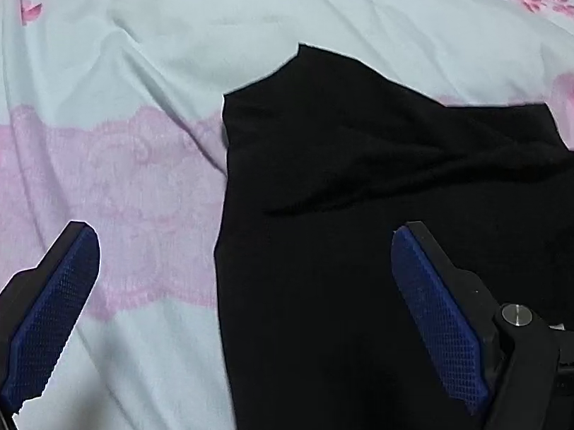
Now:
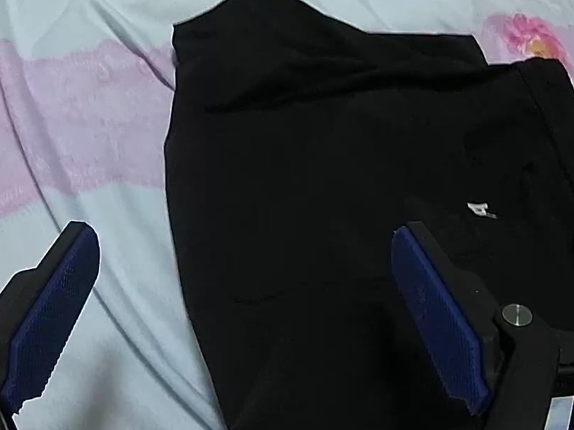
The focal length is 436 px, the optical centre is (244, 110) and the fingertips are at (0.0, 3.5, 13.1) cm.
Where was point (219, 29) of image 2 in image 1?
[279, 106]
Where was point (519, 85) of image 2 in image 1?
out of view
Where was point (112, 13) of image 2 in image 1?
[149, 72]
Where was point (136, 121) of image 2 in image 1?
[181, 215]
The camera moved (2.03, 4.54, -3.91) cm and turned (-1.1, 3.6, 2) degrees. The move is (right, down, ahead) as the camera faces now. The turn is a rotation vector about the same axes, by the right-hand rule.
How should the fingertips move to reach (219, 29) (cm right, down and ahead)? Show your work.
Same point in image 1: (279, 106)
Lens distortion: small
Corrected for the turn = (279, 106) rotated by (1.1, -3.6, -2) degrees = (251, 97)
Disparity in y = 97 - 29 = 68 px
Pixels from centre = 97 - 110 = -13 px
Depth = (focal length × move down - pixels from centre × move ahead) / disparity = (436 × 4.54 - (-13) × (-3.91)) / 68 = (1979.44 - 50.83) / 68 = 1928.61 / 68 = 28.4 cm
Right of the camera = (x - centre x) × depth / focal length = (219 - 244) × 28.4 / 436 = -1.6 cm
Down from the camera = (y - centre y) × depth / focal length = (29 - 110) × 28.4 / 436 = -5.3 cm
From the fingertips = (right, down, depth) - fingertips = (-1.6, -5.3, 28.4) - (0.0, 3.5, 13.1) = (-1.6, -8.8, 15.3) cm
Would closing now pinch that exact spot? no
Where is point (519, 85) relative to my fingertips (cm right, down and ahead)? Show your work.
Same point in image 1: out of view, so can't triangulate
Depth ≈ 25.5 cm
Right of the camera ≈ 18.9 cm
Down from the camera ≈ -1.7 cm
From the fingertips = (right, down, depth) - fingertips = (18.9, -1.7, 25.5) - (0.0, 3.5, 13.1) = (18.9, -5.2, 12.4) cm
Would closing now pinch that exact spot? no
